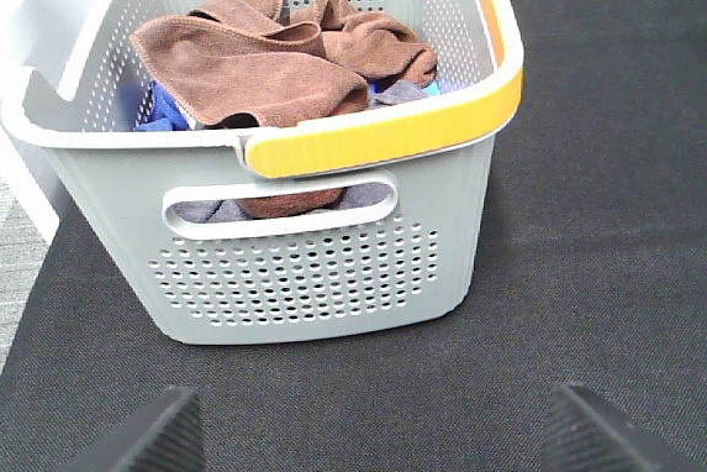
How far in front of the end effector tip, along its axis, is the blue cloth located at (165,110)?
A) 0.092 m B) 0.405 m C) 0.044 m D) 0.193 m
B) 0.405 m
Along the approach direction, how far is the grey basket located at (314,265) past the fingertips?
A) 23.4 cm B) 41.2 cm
A) 23.4 cm
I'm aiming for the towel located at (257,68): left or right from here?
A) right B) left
B) left
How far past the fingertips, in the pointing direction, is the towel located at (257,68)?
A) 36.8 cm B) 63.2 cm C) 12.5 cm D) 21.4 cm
A) 36.8 cm
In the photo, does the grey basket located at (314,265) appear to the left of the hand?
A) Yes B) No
A) Yes
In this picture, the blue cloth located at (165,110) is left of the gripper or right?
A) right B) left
B) left
